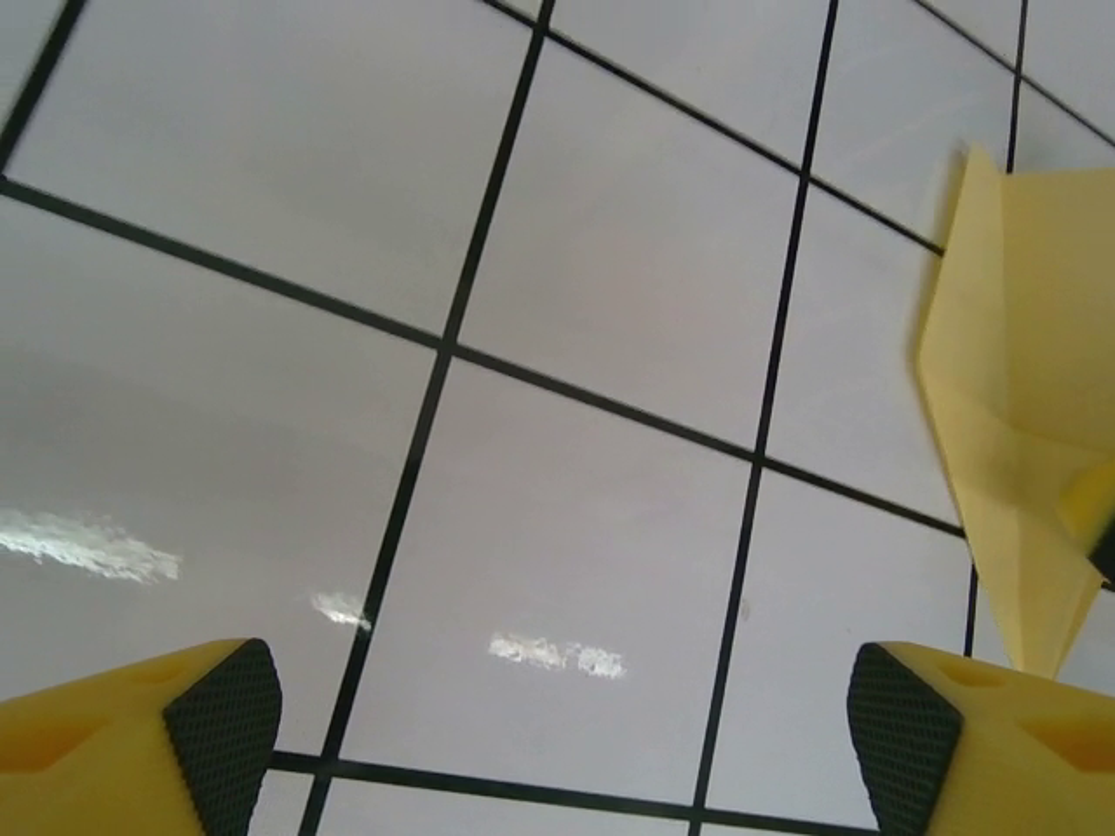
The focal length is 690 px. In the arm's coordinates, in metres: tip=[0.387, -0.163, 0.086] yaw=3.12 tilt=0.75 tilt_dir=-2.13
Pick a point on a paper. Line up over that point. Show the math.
Paper: at (1016, 347)
Spot straight below the gripper: (422, 616)
Gap right in the picture ≈ 0.224 m
Gap up in the picture ≈ 0.090 m
Picture right, in the arm's axes = (cos(yaw), sin(yaw)) = (cos(3.12), sin(3.12)) = (-1.000, 0.022)
Picture up, in the arm's axes = (-sin(yaw), cos(yaw)) = (-0.022, -1.000)
Move = gap right × picture right + gap up × picture up = 0.224 × (-1.000, 0.022) + 0.090 × (-0.022, -1.000) = (-0.226, -0.085) m
New position = tip + move = (0.387, -0.163) + (-0.226, -0.085) = (0.161, -0.248) m
Distance to move = √((-0.226)² + (-0.085)²) = 0.241 m
Lined up before the move (within 0.02 m)? 0.241 ≥ 0.02, so no
